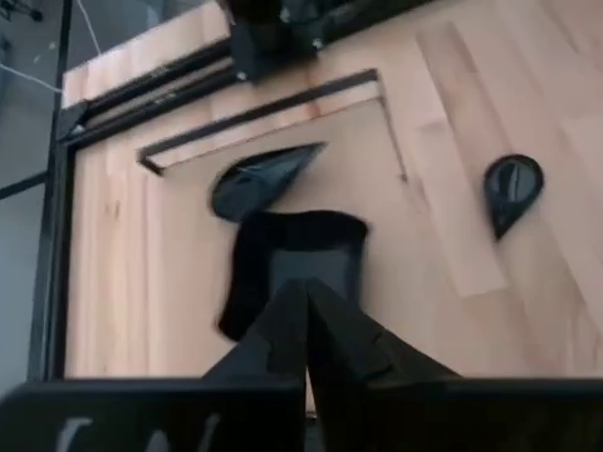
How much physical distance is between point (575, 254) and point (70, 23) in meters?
2.813

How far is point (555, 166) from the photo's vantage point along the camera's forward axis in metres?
0.405

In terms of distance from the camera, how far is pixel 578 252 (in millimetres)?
374

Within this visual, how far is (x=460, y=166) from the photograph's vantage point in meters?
0.432

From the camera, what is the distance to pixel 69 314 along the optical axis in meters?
0.521

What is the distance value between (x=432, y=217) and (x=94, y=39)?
7.915 ft

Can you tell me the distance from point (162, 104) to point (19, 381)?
159.2 centimetres

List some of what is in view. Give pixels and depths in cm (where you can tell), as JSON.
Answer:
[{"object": "teardrop plate", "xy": [260, 182], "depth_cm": 30.1}, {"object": "wavy square mini plate", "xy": [292, 271]}]

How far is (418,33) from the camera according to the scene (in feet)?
1.654

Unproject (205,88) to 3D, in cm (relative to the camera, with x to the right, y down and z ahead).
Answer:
(-13.7, -19.6, 57.2)

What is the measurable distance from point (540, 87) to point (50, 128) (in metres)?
2.279

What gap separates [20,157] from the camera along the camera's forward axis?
6.729ft

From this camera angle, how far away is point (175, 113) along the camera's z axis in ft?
1.923

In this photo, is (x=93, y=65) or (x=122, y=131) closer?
(x=122, y=131)

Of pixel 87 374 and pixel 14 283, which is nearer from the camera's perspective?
pixel 87 374

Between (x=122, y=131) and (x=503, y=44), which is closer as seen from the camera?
(x=503, y=44)

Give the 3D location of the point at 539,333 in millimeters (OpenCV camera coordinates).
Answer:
(203, 92, 361)

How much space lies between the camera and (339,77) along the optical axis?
1.697 ft
